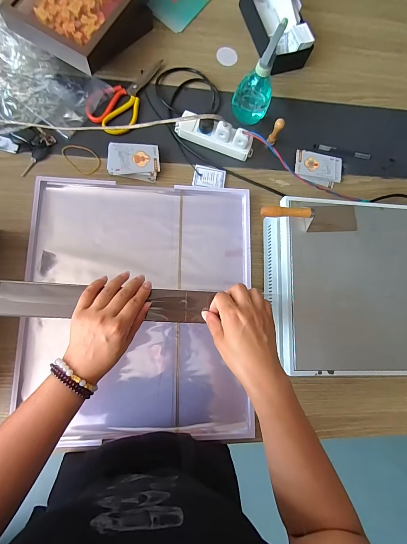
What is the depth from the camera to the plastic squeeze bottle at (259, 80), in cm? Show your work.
Edges: (285, 17), (249, 125)
Physical size across the view: about 25.1 cm
Apparent size = sqrt((285 - 249)^2 + (125 - 17)^2) = 114 px
Focal length: about 280 px
Depth = focal length * physical size / apparent size = 280 * 25.1 / 114 = 61.6 cm
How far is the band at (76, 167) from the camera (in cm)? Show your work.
Edges: (67, 145), (95, 173)
Physical size across the view: about 9.0 cm
Apparent size = sqrt((95 - 67)^2 + (173 - 145)^2) = 40 px
Depth = focal length * physical size / apparent size = 280 * 9.0 / 40 = 63.0 cm
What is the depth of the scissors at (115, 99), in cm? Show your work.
Edges: (86, 104), (161, 67)
Physical size across the view: about 19.7 cm
Apparent size = sqrt((161 - 86)^2 + (104 - 67)^2) = 84 px
Depth = focal length * physical size / apparent size = 280 * 19.7 / 84 = 65.7 cm
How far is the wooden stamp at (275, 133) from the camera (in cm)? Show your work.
Edges: (282, 118), (269, 144)
Physical size across the view: about 6.8 cm
Apparent size = sqrt((282 - 269)^2 + (144 - 118)^2) = 29 px
Depth = focal length * physical size / apparent size = 280 * 6.8 / 29 = 65.7 cm
